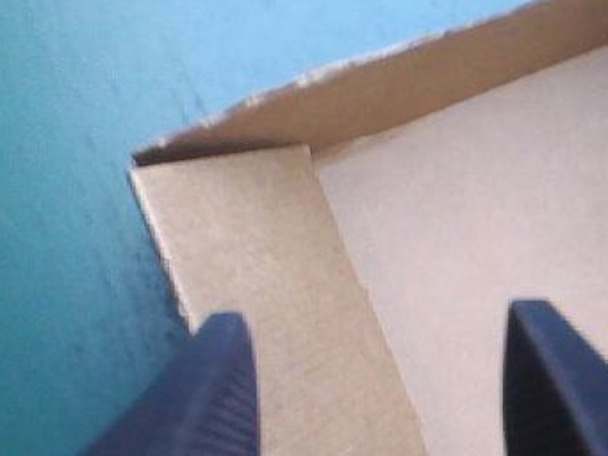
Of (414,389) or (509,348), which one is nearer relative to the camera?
(509,348)

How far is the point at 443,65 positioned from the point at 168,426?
243 mm

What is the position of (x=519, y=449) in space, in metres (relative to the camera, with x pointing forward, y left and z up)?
(0.111, -0.027, -0.027)

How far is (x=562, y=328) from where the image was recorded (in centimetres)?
10.7

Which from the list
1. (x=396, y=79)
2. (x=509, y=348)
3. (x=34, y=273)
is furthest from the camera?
(x=34, y=273)

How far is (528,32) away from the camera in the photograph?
31.5 centimetres

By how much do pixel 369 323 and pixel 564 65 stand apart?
156mm

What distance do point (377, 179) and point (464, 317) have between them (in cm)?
7.2

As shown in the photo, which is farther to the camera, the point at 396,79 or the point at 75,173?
the point at 75,173

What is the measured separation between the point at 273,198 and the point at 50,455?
0.140 m

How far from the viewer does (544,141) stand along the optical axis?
0.403m

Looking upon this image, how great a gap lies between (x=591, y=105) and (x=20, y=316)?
0.269 meters

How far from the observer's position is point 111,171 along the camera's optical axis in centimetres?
38.7

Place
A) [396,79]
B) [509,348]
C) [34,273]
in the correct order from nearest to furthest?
[509,348]
[396,79]
[34,273]

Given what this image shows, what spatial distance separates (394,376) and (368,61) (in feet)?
0.514

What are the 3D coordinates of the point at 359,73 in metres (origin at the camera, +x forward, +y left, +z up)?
(0.275, -0.017, 0.049)

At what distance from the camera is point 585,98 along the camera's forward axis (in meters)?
0.407

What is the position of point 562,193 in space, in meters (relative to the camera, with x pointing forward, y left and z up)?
(0.400, -0.119, 0.016)

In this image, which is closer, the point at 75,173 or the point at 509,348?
the point at 509,348

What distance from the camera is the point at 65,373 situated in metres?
0.375

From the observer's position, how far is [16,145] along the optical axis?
1.263ft

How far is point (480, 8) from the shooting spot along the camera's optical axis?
1.343 ft

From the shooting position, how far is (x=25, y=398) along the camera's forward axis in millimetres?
373
